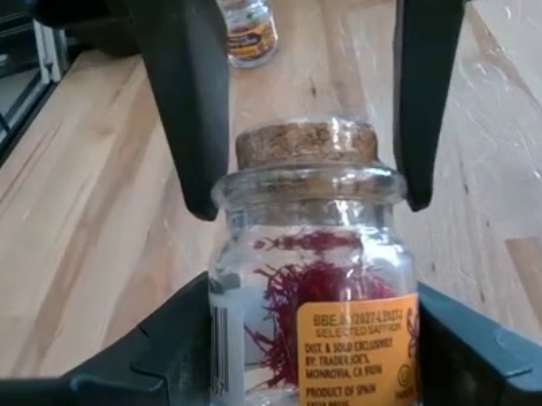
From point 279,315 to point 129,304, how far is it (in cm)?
15.5

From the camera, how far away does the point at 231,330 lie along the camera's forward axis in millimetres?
74

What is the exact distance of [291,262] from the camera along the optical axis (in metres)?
0.072

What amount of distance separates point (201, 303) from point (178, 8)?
0.061 metres

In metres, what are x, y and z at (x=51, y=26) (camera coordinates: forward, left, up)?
(0.148, 0.074, 0.060)

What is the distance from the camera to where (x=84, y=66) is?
434 millimetres

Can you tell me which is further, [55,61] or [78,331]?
[55,61]

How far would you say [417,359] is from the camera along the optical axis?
0.076 metres

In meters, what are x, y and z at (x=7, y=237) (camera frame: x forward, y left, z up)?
(0.267, 0.164, -0.021)

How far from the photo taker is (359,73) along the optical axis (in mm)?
298

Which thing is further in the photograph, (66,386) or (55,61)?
(55,61)

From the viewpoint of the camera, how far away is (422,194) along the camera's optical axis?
0.087 m

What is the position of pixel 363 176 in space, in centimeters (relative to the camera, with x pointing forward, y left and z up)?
(7.8, -1.6, 0.5)

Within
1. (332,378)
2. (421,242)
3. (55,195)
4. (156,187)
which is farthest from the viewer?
(55,195)

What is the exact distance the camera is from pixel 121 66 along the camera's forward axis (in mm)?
409

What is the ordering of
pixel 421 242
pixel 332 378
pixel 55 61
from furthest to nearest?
pixel 55 61, pixel 421 242, pixel 332 378

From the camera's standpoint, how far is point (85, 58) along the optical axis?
44.7 cm

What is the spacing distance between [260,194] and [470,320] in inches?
1.73

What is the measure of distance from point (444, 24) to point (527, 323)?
0.397ft

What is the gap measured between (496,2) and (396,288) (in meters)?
0.325

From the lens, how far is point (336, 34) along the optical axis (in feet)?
1.132

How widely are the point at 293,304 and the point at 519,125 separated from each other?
20.8 centimetres
